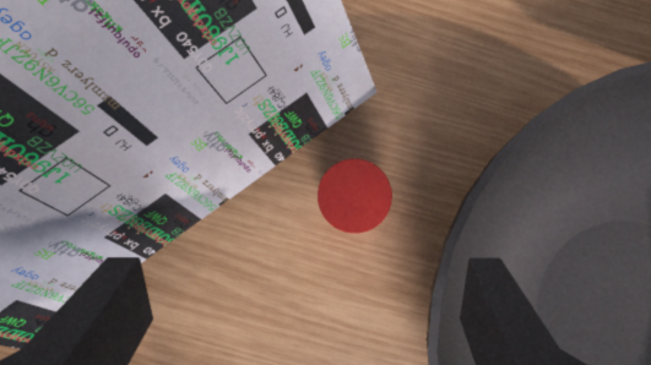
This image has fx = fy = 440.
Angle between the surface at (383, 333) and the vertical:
90 degrees
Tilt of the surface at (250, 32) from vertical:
34 degrees
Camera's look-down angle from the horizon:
87 degrees
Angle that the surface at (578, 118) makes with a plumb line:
33 degrees
